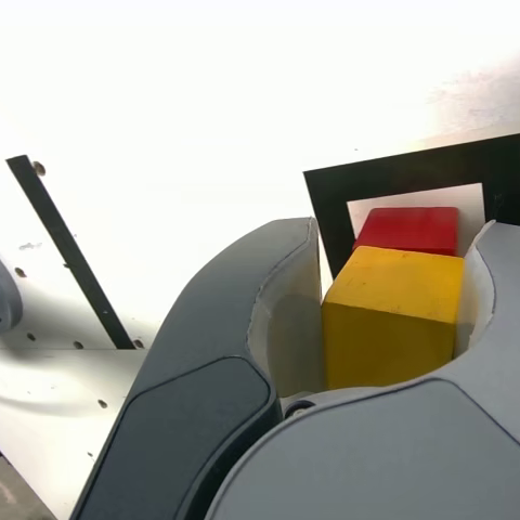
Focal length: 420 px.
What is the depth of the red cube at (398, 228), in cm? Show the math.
Physical span ≈ 4.0 cm
Opposite edges: (362, 227), (457, 231)
Apparent span = √((457 − 362)² + (231 − 227)²) = 95 px
Distance = focal length × physical span / apparent span = 420 × 4.0 / 95 = 17.7 cm
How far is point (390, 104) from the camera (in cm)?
17.7
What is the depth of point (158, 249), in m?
0.257
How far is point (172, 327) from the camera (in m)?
0.082
